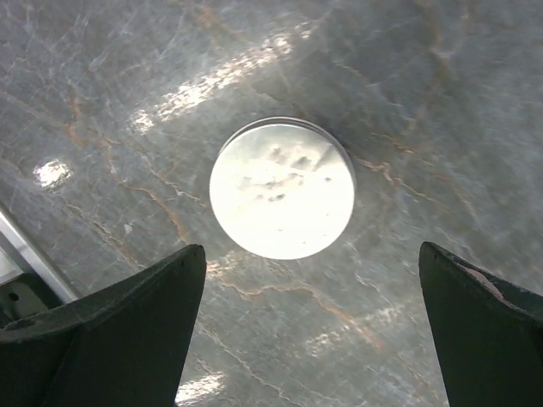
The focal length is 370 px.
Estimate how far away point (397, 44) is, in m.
0.192
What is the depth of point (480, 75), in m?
0.198
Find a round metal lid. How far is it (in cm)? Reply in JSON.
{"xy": [283, 175], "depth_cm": 20.8}
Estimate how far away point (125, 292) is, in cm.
9.5
